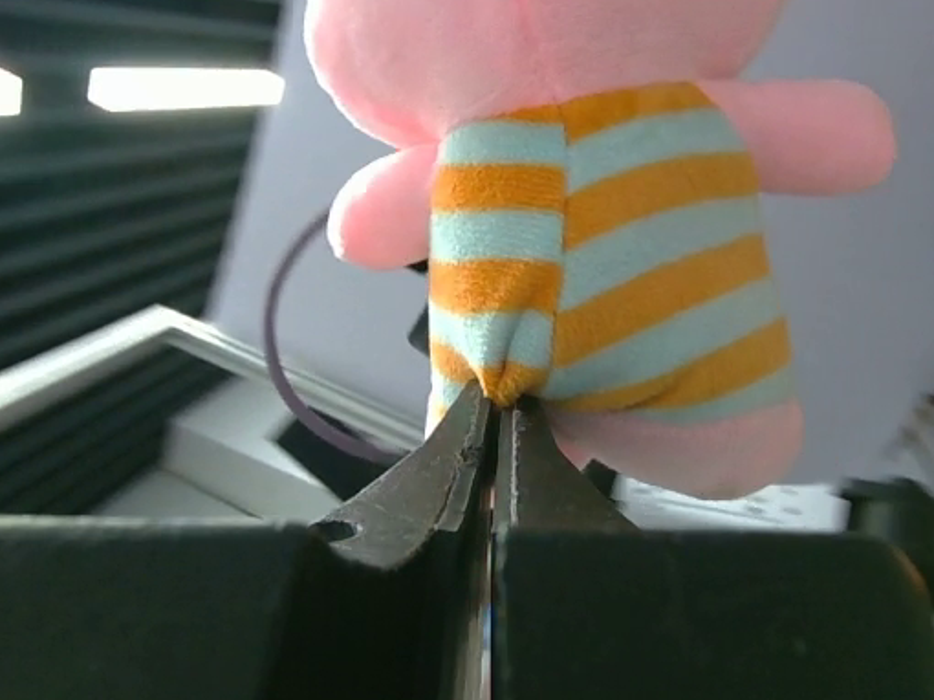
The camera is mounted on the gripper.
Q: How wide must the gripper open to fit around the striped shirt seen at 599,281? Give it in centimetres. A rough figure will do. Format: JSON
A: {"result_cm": 6}
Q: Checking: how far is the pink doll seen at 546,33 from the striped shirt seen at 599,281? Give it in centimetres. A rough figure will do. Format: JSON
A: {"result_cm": 5}
